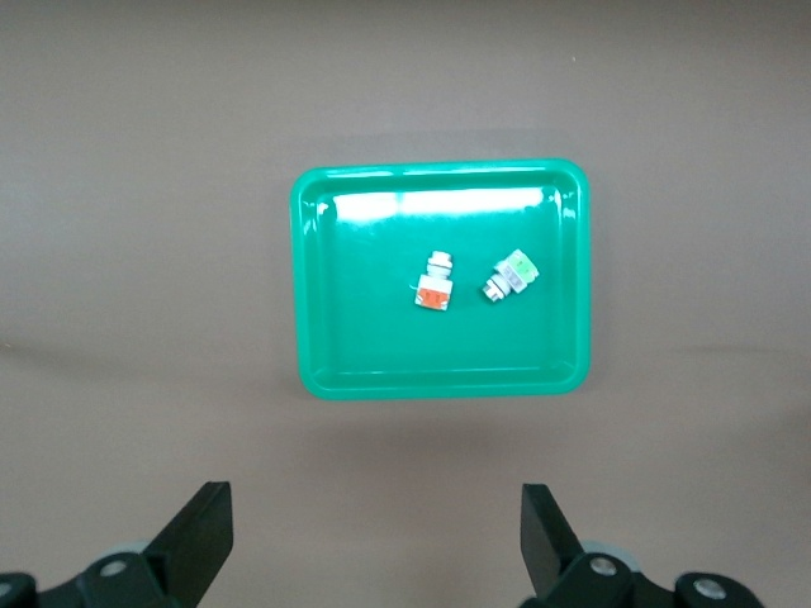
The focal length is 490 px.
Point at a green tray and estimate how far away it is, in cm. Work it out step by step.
Location: (368, 224)
Endpoints: (295, 283), (590, 275)
Size in the image = √((590 − 295)² + (283 − 275)²) = 295 px
Actual size ≈ 33.0 cm
Depth = focal length × actual size ÷ size in the image = 490 × 33.0 ÷ 295 = 54.8 cm
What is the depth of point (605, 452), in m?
0.59
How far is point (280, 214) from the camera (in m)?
0.58
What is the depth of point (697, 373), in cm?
57.9
